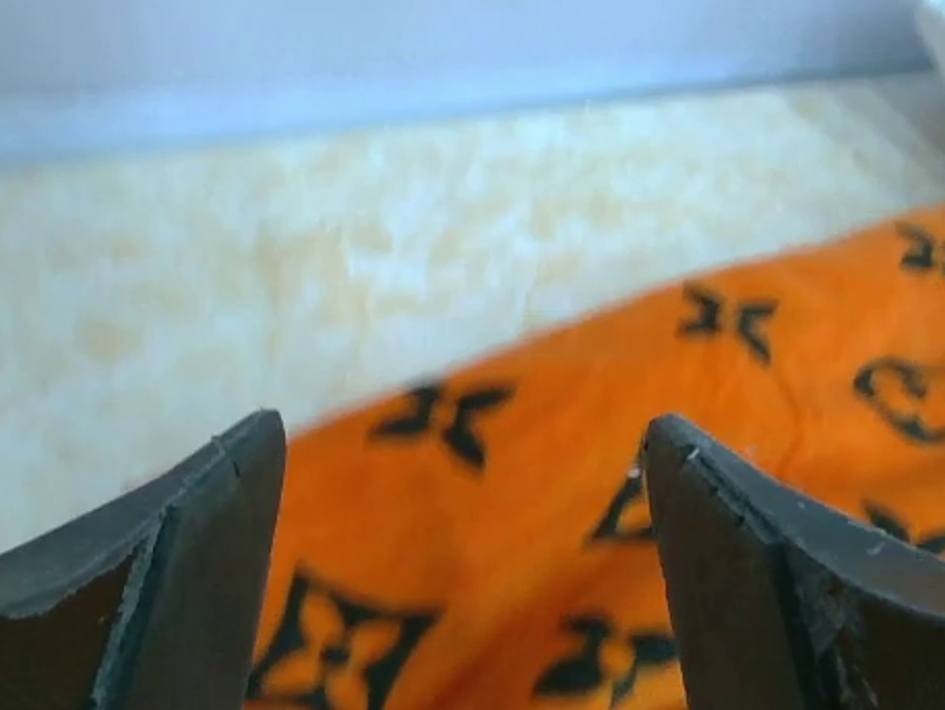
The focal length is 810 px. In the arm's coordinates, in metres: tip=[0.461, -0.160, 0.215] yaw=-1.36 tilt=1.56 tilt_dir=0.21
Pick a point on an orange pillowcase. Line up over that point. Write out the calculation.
Orange pillowcase: at (617, 516)
Going straight down, the gripper lands at: (395, 675)
Error right in the image ≈ 0.079 m
Error up in the image ≈ 0.061 m
Image right, in the arm's axes = (cos(yaw), sin(yaw)) = (cos(-1.36), sin(-1.36)) = (0.209, -0.978)
Image up, in the arm's axes = (-sin(yaw), cos(yaw)) = (0.978, 0.209)
Move = error right · image right + error up · image up = 0.079 · (0.209, -0.978) + 0.061 · (0.978, 0.209) = (0.076, -0.065) m
New position = tip + move = (0.461, -0.160) + (0.076, -0.065) = (0.537, -0.225) m
Length of the move = √(0.076² + (-0.065)²) = 0.100 m
Lined up before moving (within 0.02 m)? 0.100 ≥ 0.02, so no
